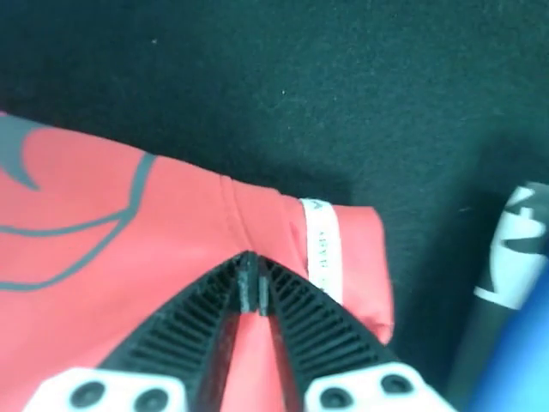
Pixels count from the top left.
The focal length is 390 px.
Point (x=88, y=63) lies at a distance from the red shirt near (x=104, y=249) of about 7.0 cm.
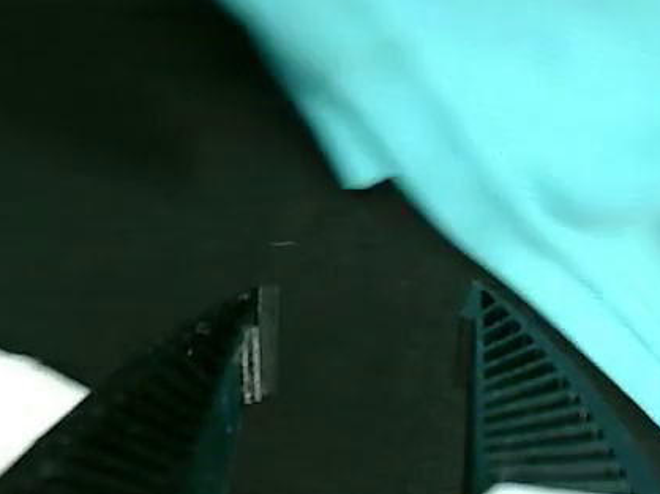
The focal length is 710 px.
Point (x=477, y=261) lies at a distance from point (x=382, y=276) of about 2.6 cm.
